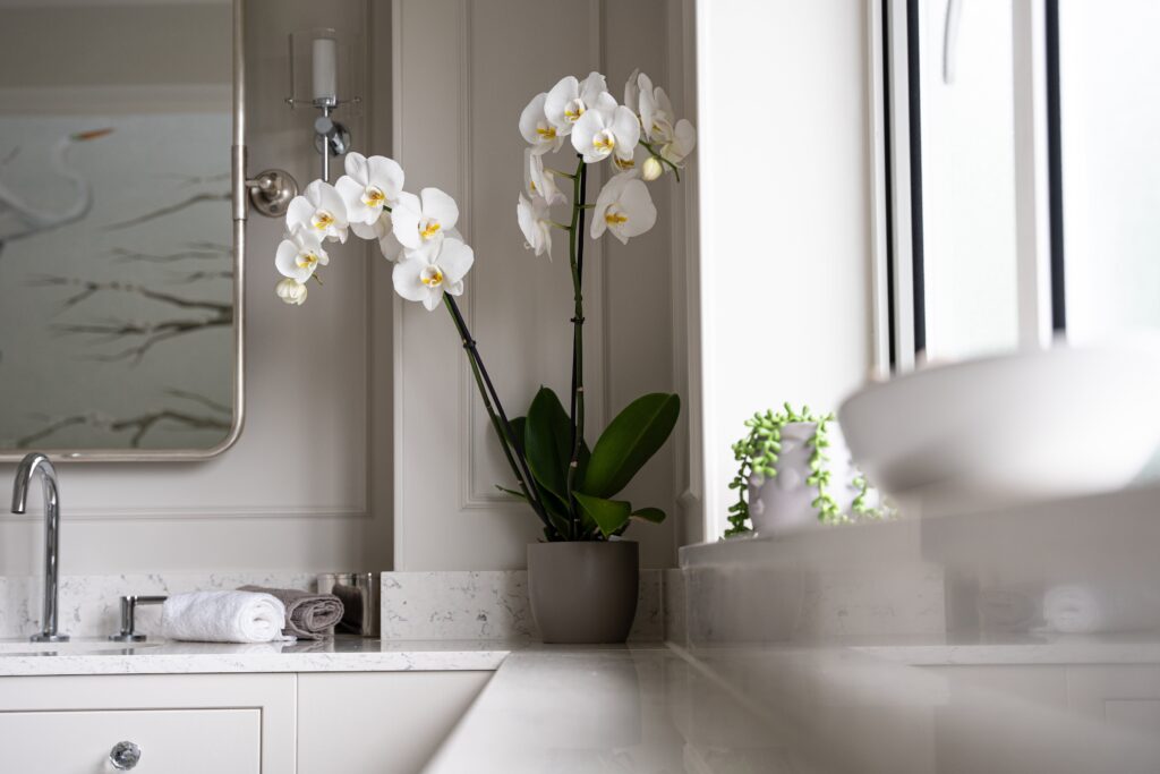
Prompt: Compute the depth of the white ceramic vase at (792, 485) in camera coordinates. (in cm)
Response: Approximately 169.3 cm.

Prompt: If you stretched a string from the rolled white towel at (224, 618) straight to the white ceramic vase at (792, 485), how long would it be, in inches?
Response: Roughly 35.4 in.

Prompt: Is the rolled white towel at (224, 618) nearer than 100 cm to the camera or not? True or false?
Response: false

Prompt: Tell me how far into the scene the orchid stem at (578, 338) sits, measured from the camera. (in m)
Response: Estimated at 2.299 m.

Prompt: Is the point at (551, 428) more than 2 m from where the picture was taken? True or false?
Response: true

